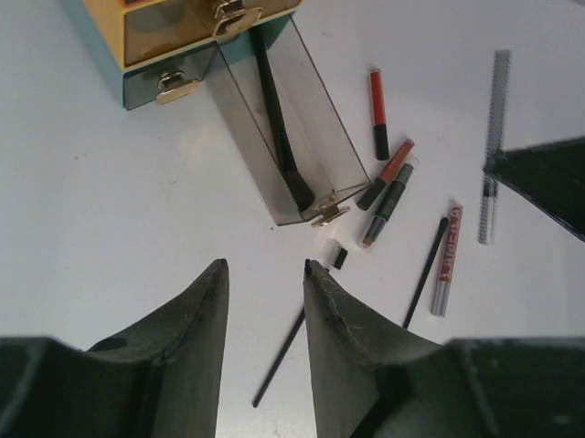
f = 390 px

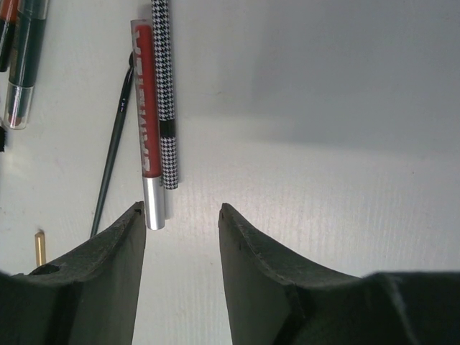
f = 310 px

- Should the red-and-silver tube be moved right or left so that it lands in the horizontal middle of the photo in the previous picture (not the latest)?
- Left
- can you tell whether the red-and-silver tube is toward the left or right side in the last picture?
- Left
